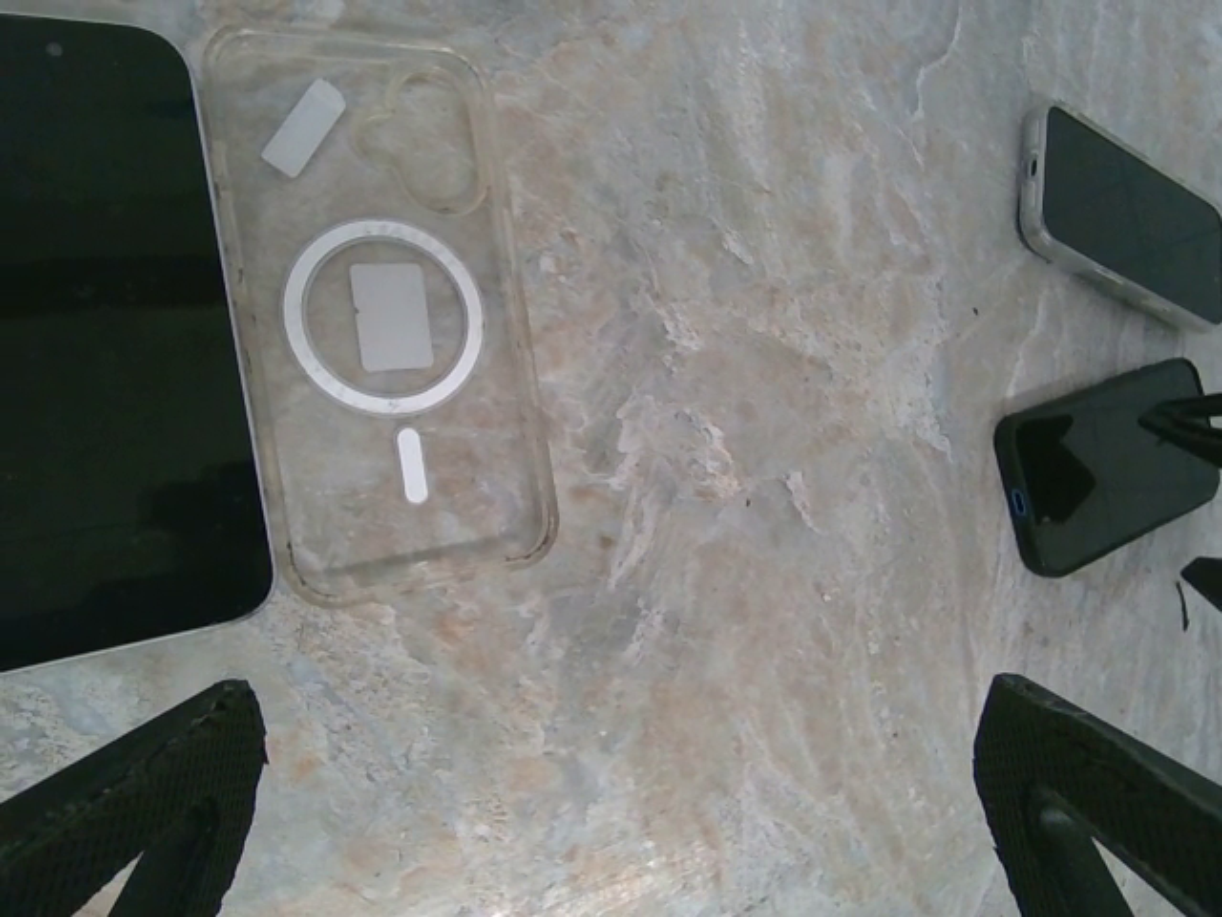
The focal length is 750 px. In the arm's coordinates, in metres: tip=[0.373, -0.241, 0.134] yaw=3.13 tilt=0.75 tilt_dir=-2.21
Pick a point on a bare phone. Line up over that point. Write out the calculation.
Bare phone: at (105, 344)
Spot straight below the gripper: (400, 625)
Gap right in the image ≈ -0.072 m
Gap up in the image ≈ 0.069 m
Image right, in the arm's axes = (cos(yaw), sin(yaw)) = (cos(3.13), sin(3.13)) = (-1.000, 0.012)
Image up, in the arm's axes = (-sin(yaw), cos(yaw)) = (-0.012, -1.000)
Move = gap right × image right + gap up × image up = -0.072 × (-1.000, 0.012) + 0.069 × (-0.012, -1.000) = (0.071, -0.070) m
Goal = tip + move = (0.373, -0.241) + (0.071, -0.070) = (0.444, -0.311) m
Length of the move = √(0.071² + (-0.070)²) = 0.100 m
Lined up already (within 0.02 m)? 0.100 ≥ 0.02, so no
